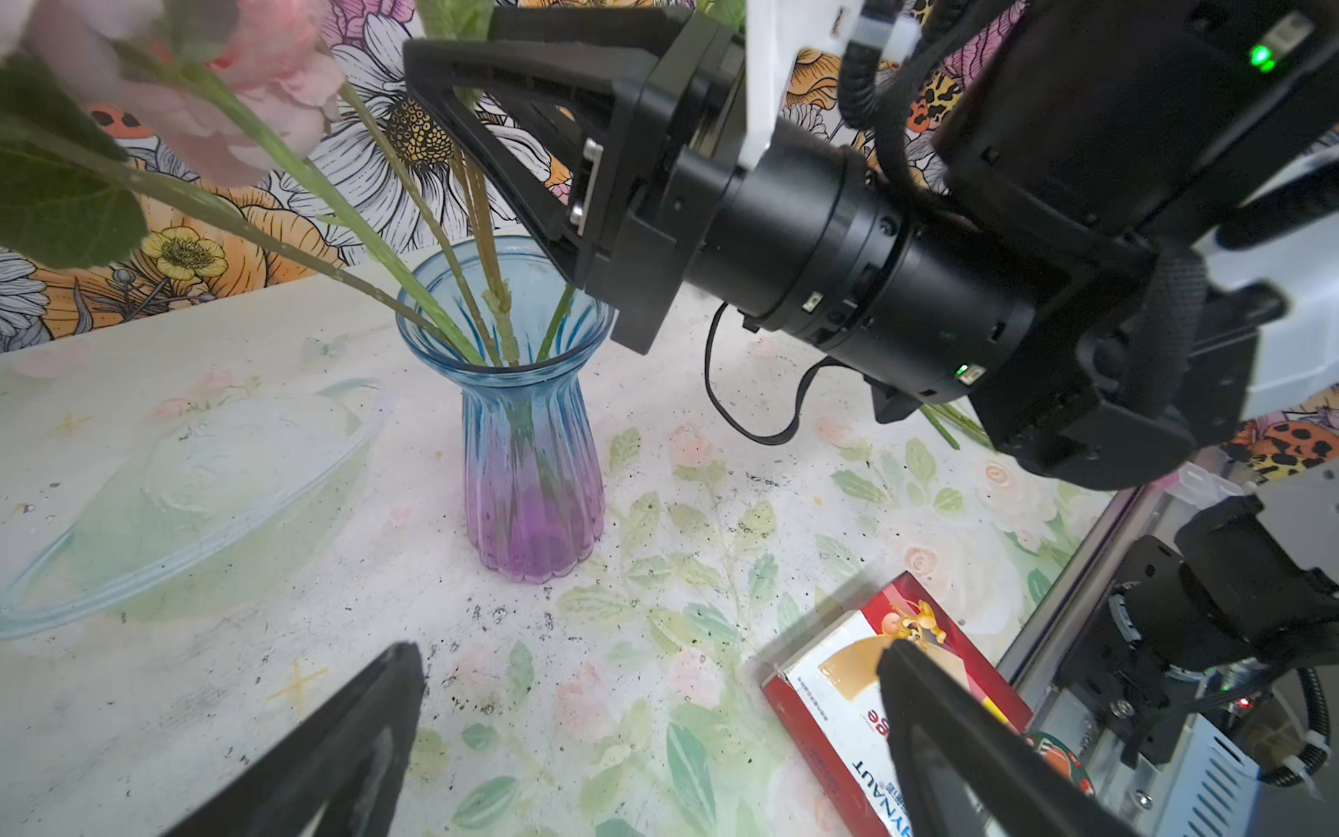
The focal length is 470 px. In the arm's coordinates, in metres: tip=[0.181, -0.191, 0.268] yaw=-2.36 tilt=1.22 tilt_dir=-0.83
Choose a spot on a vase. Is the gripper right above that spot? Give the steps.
Vase: at (532, 463)
Where the gripper would land: (601, 811)
Gap right in the image ≈ -0.053 m
Gap up in the image ≈ 0.137 m
Image right, in the arm's axes = (cos(yaw), sin(yaw)) = (cos(-2.36), sin(-2.36)) = (-0.710, -0.704)
Image up, in the arm's axes = (-sin(yaw), cos(yaw)) = (0.704, -0.710)
Move = gap right * image right + gap up * image up = -0.053 * (-0.710, -0.704) + 0.137 * (0.704, -0.710) = (0.134, -0.060) m
Goal = tip + move = (0.181, -0.191) + (0.134, -0.060) = (0.315, -0.251) m
Distance to move = sqrt(0.134^2 + (-0.060)^2) = 0.147 m
Lined up (within 0.02 m)? 0.147 >= 0.02, so no
